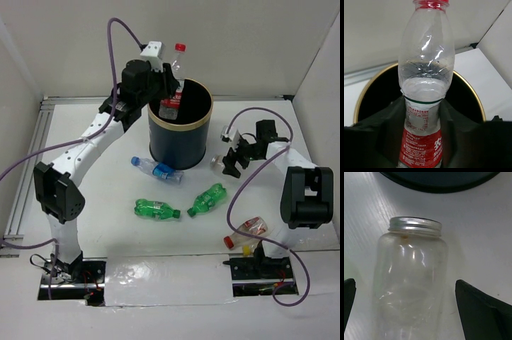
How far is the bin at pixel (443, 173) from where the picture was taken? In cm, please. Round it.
The camera's distance to the bin at pixel (443, 173) comes out to 18 cm.
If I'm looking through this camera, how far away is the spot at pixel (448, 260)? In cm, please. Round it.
The picture puts the spot at pixel (448, 260) at a depth of 22 cm.
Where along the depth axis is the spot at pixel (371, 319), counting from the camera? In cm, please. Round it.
The spot at pixel (371, 319) sits 21 cm from the camera.
